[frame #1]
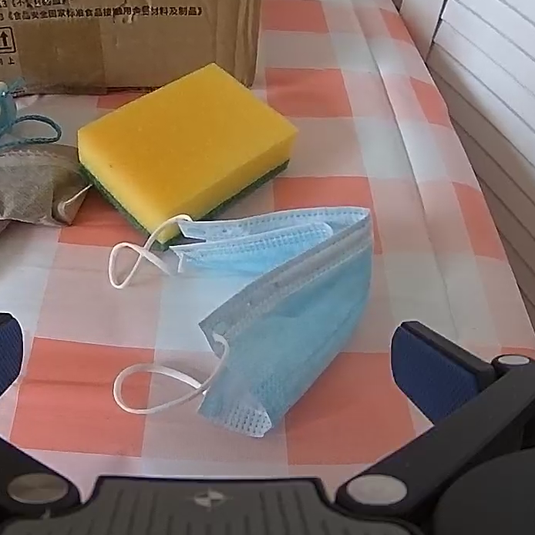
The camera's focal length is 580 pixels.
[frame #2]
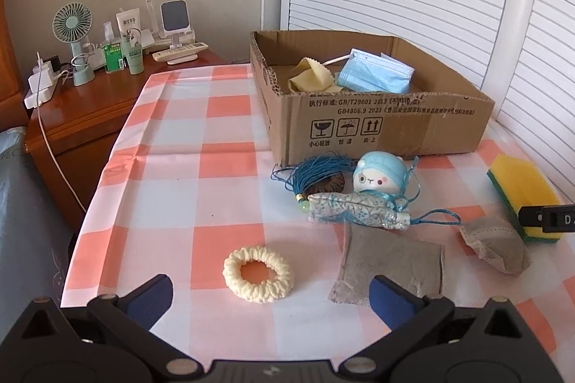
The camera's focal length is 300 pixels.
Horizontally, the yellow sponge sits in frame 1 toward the left.
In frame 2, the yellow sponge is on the right.
